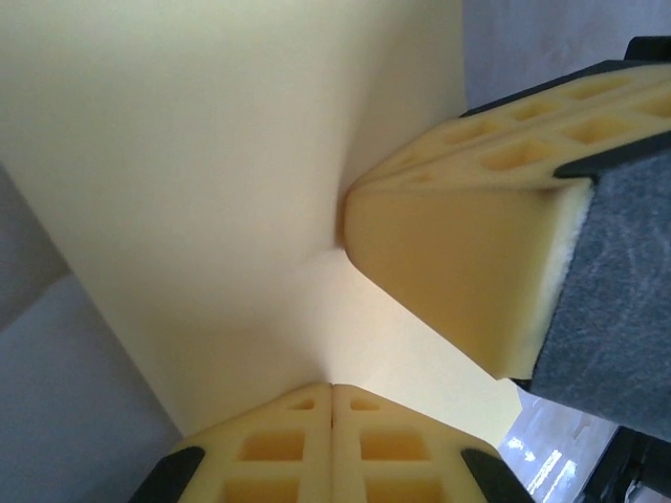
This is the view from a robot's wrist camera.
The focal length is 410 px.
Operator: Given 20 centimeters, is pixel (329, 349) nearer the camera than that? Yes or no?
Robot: Yes
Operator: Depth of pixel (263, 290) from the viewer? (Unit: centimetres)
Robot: Roughly 7.8 centimeters
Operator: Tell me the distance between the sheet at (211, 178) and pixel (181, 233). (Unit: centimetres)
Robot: Roughly 1.0 centimeters
